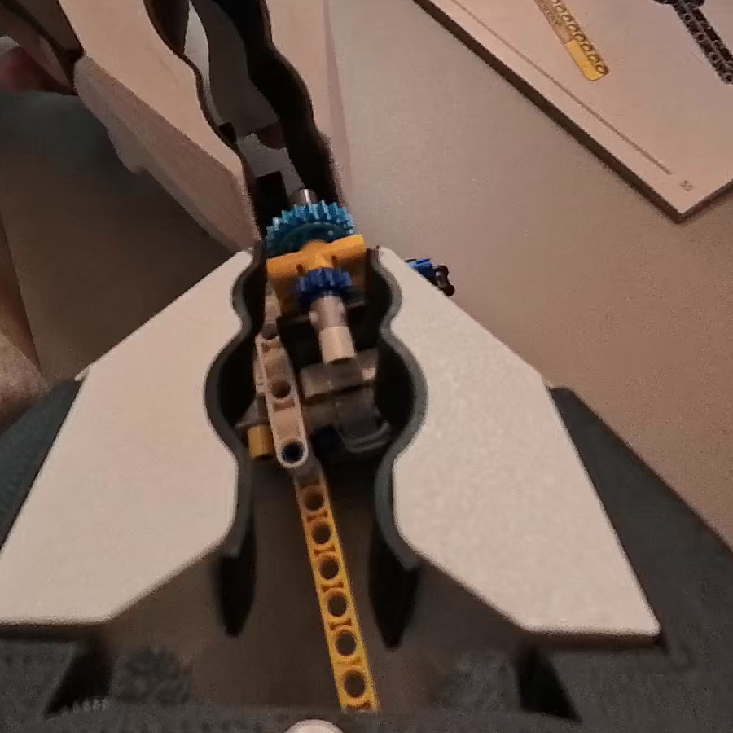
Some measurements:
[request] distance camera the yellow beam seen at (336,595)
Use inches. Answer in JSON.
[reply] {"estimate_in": 6.3}
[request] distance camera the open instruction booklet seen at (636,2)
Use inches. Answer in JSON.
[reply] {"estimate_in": 9.4}
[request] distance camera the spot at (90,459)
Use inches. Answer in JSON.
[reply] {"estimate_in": 3.1}
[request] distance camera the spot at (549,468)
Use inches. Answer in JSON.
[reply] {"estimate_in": 3.3}
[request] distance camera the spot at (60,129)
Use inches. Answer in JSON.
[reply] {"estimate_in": 10.0}
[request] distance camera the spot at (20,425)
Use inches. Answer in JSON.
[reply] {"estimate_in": 3.3}
